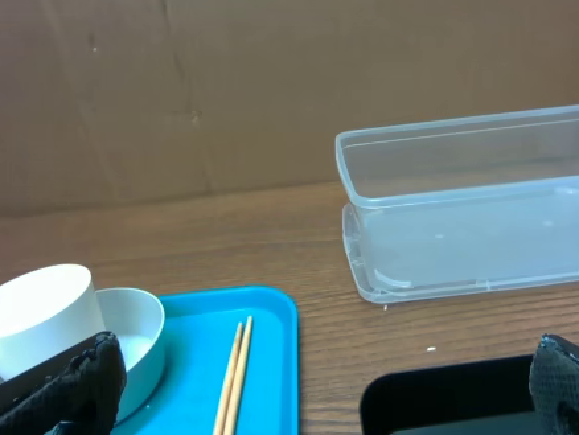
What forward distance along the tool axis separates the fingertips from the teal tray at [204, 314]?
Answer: 24.4 cm or so.
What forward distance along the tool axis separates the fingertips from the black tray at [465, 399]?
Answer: 11.9 cm or so.
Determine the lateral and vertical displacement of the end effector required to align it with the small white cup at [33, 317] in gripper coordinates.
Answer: Shift 19.1 cm left and 11.4 cm down.
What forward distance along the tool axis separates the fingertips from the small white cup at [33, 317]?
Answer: 14.6 cm or so.
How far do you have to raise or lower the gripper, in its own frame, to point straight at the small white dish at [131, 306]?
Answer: It's 15.9 cm down in the gripper's frame.
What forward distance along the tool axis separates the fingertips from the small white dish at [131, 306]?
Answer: 21.6 cm or so.
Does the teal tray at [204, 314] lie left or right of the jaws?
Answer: Left, that's it.
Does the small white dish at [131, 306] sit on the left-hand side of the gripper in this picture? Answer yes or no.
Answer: Yes
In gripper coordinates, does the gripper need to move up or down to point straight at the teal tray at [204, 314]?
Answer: The gripper should go down.
